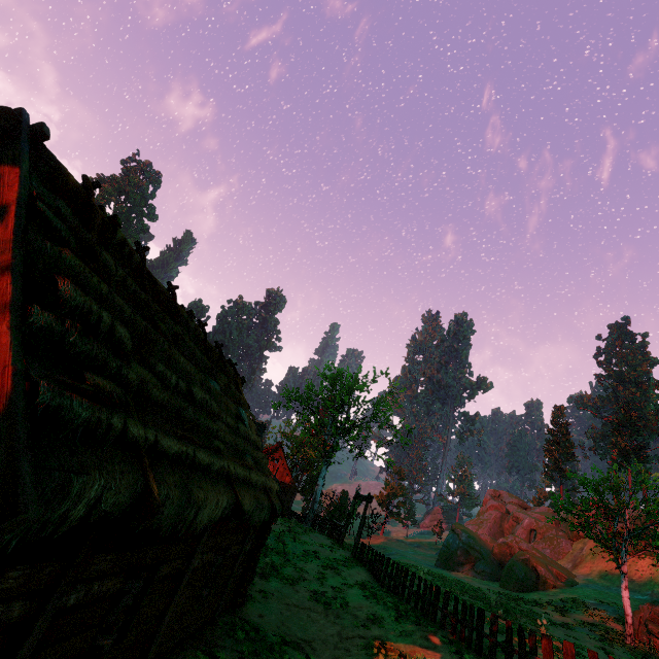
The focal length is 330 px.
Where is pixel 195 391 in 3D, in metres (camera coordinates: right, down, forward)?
(-3.42, 1.59, 8.39)

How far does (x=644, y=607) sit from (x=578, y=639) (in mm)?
6688

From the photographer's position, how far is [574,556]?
121 ft

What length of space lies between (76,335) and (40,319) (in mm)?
457

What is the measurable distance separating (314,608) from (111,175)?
83.4 metres

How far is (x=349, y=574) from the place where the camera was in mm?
17656

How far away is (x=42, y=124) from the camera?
5.84 meters

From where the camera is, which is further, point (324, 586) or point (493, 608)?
point (493, 608)

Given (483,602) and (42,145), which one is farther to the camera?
(483,602)

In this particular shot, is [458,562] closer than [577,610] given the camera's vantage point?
No

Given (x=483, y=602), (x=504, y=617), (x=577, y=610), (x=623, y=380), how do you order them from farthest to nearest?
(x=623, y=380)
(x=577, y=610)
(x=483, y=602)
(x=504, y=617)

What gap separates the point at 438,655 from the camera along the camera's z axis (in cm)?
1059

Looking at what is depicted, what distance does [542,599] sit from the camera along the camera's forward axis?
2781 cm

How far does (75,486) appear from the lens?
352 centimetres

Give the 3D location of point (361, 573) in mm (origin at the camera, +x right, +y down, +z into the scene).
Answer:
(1784, 13396, 18125)

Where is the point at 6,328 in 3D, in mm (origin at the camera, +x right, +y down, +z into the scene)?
(-3473, -6, 3545)

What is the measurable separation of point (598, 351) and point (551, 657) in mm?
80618

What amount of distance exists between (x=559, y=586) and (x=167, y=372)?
41223mm

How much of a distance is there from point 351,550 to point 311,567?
6370 mm

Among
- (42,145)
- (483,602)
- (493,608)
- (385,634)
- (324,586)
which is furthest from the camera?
(483,602)

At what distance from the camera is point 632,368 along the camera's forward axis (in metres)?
64.4

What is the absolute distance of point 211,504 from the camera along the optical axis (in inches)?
270

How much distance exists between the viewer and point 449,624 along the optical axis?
523 inches
